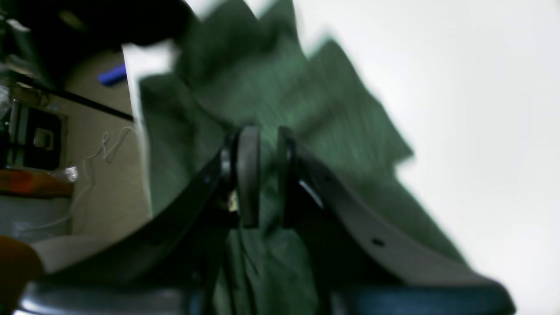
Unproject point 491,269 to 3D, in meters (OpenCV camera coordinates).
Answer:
(0.103, 0.054, 0.114)

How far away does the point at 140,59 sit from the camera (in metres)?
0.263

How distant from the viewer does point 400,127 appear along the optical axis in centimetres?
13.8

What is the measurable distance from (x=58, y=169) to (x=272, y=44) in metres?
2.047

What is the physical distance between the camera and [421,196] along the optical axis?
12.9cm

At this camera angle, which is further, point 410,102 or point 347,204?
point 410,102

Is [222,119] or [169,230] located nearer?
[169,230]

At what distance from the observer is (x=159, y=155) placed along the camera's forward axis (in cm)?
19.8

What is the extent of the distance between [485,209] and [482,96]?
5.8 cm

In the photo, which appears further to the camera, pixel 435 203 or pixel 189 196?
pixel 435 203

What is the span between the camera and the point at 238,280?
6.22 inches

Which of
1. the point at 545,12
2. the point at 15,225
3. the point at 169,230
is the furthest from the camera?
the point at 15,225

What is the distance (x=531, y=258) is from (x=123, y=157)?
5.353ft

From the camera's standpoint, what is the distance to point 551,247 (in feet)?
0.348

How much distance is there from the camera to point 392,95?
14.3 cm

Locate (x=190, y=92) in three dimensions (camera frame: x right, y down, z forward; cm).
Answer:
(-7.4, -5.6, 20.4)

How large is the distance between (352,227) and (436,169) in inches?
3.68

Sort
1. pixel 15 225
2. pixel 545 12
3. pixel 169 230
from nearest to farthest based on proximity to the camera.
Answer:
pixel 169 230 → pixel 545 12 → pixel 15 225

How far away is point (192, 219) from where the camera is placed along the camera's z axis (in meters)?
0.065

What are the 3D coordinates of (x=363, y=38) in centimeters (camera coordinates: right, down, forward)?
(5.5, -7.7, 15.4)

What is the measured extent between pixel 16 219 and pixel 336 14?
6.246 feet

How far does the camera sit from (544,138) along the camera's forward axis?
0.111m

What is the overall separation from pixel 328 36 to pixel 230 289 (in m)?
0.185
